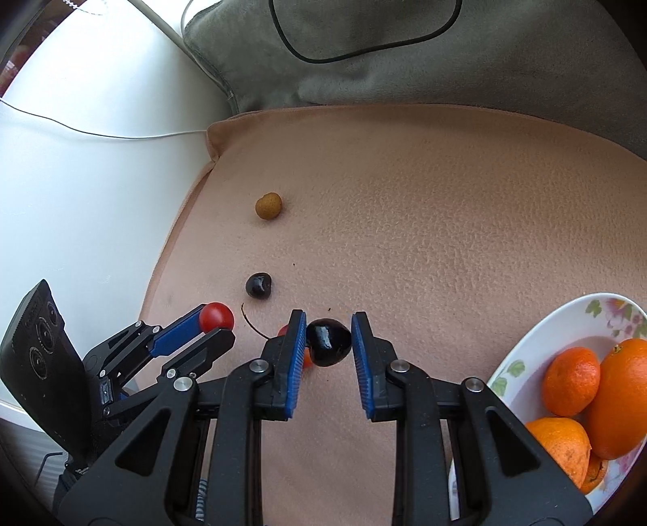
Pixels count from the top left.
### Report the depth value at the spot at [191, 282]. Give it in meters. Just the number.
0.270

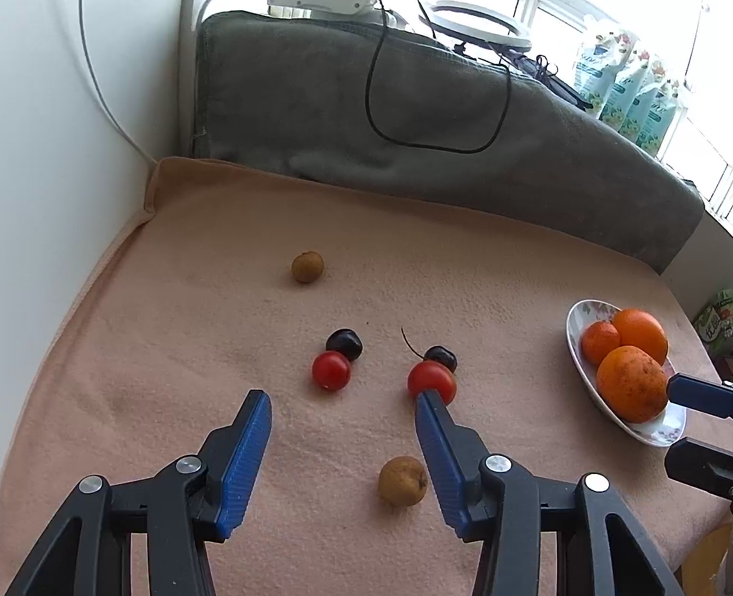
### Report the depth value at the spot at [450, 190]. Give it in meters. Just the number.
0.383

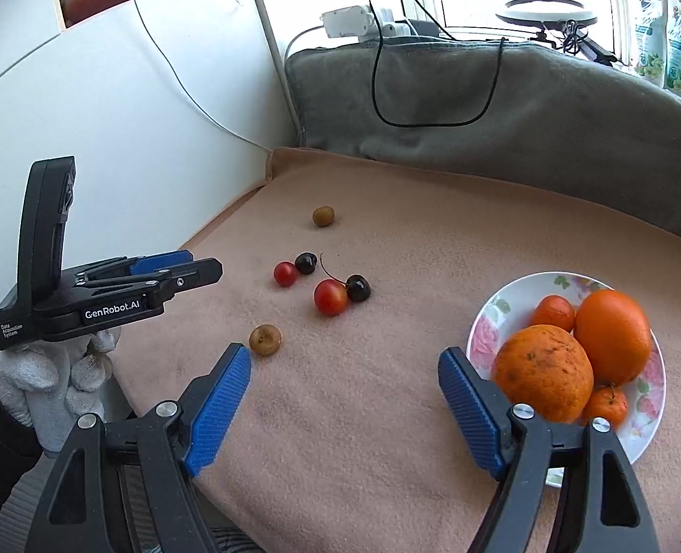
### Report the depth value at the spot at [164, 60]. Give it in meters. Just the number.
0.274

